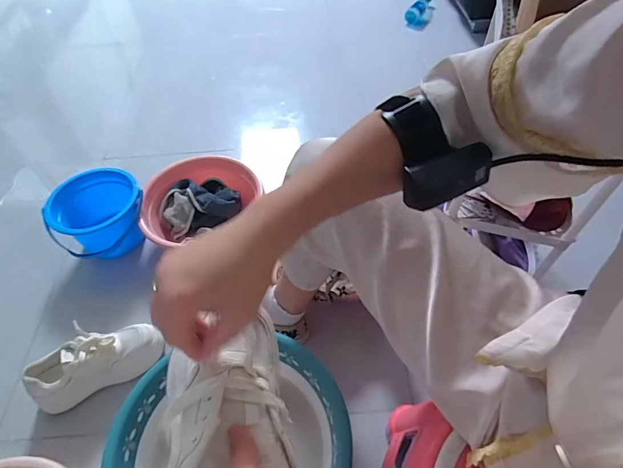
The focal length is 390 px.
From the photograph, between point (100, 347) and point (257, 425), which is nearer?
point (257, 425)

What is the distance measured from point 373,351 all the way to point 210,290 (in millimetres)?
798

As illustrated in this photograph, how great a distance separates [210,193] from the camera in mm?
1029

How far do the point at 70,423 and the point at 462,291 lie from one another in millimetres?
767

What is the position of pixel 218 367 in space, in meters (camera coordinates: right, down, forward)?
(-0.075, 0.107, 0.316)

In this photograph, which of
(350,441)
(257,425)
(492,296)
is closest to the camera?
(257,425)

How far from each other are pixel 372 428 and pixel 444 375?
0.390 meters

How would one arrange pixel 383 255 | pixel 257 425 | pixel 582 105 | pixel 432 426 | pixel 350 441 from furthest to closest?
pixel 350 441 > pixel 432 426 > pixel 383 255 > pixel 257 425 > pixel 582 105

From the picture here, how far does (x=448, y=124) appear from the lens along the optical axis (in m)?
0.307

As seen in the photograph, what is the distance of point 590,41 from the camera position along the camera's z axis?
0.233 meters

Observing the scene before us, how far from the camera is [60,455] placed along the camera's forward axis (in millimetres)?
723

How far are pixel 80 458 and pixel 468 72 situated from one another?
868 millimetres

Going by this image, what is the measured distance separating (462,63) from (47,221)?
94.0 cm

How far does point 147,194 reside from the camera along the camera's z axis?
1018 mm

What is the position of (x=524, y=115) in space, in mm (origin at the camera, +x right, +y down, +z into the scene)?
(143, -79, 264)

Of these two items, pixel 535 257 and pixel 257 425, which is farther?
pixel 535 257

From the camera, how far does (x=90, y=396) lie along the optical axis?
773mm

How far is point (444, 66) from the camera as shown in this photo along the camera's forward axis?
31.8cm

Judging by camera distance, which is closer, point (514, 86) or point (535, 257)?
point (514, 86)

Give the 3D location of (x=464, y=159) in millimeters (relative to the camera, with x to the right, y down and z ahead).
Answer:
(116, -57, 300)

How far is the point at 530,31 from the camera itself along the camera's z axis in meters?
0.277

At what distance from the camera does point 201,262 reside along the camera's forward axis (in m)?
0.270

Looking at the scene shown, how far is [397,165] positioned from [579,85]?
125 millimetres
